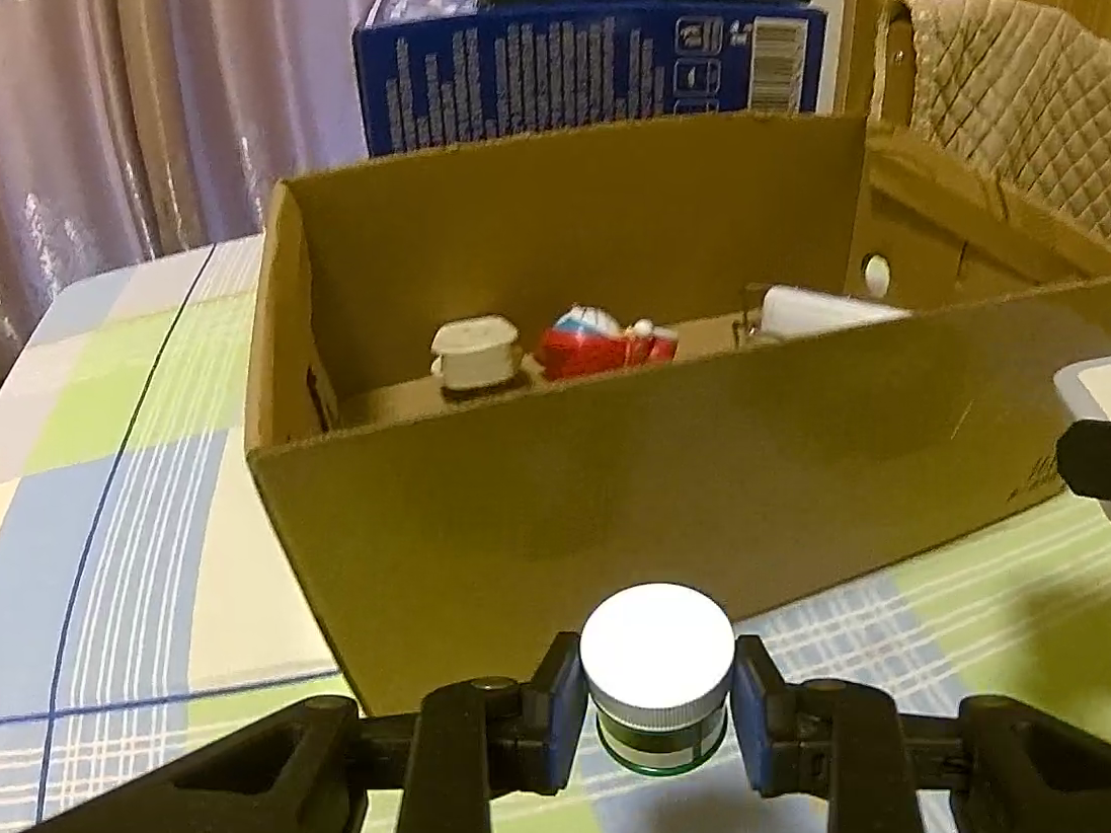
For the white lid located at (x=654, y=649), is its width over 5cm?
No
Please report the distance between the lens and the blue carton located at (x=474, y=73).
Close to 36.8cm.
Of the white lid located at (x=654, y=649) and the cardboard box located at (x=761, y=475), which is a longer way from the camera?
It's the cardboard box.
